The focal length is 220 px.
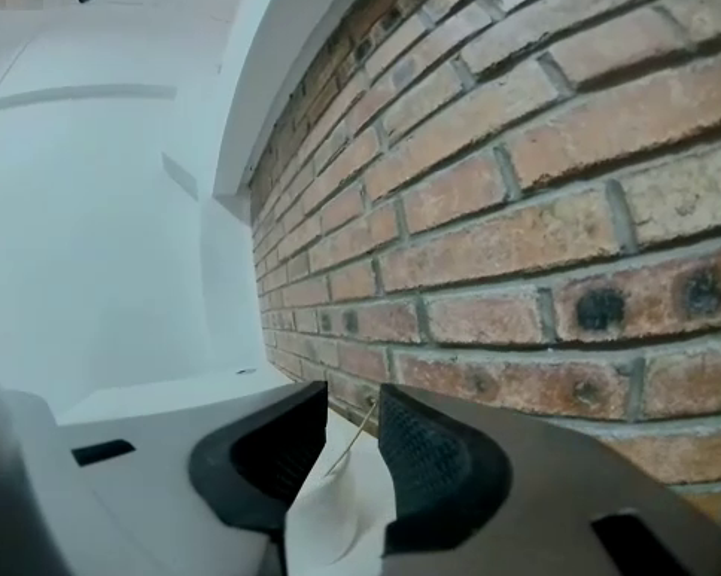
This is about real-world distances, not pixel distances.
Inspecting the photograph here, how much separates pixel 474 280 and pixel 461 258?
0.078 ft

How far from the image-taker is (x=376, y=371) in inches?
11.90

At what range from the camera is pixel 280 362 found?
2.128ft

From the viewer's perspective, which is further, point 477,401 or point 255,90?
point 255,90

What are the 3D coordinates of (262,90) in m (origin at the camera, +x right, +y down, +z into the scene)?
(-0.217, -0.440, 0.375)

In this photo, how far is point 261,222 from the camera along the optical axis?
692 millimetres

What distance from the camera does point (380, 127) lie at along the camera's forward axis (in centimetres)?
25.1

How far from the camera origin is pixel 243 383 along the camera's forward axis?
1.839 ft

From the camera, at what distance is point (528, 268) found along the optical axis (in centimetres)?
15.0

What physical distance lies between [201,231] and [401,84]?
0.818m

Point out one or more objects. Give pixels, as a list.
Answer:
- spoon handle (356,436)
- cup (332,514)

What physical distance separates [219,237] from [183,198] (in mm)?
216

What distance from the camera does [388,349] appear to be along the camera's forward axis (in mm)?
281

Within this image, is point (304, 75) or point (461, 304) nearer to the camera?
point (461, 304)

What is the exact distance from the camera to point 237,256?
783 millimetres

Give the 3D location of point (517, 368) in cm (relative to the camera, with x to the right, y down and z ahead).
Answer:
(13.0, 6.8, 16.0)

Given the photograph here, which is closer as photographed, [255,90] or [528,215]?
[528,215]

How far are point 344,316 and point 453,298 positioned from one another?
0.617ft
